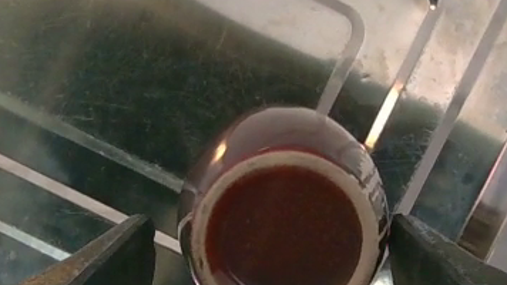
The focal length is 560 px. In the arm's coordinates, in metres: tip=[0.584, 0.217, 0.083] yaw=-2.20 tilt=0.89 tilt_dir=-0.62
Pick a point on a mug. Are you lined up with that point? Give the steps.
Mug: pixel (284, 217)
Going straight down, the gripper lands at: (271, 227)
Error right in the image ~ 0.003 m
Error up in the image ~ 0.005 m
Image right, in the arm's axes = (cos(yaw), sin(yaw)) = (cos(-2.20), sin(-2.20)) = (-0.589, -0.808)
Image up, in the arm's axes = (-sin(yaw), cos(yaw)) = (0.808, -0.589)
Move = error right * image right + error up * image up = 0.003 * (-0.589, -0.808) + 0.005 * (0.808, -0.589) = (0.002, -0.005) m
New position = tip + move = (0.584, 0.217) + (0.002, -0.005) = (0.586, 0.212) m
Distance to move = sqrt(0.002**2 + (-0.005)**2) = 0.005 m
Lined up (within 0.02 m)? 0.005 < 0.02, so yes
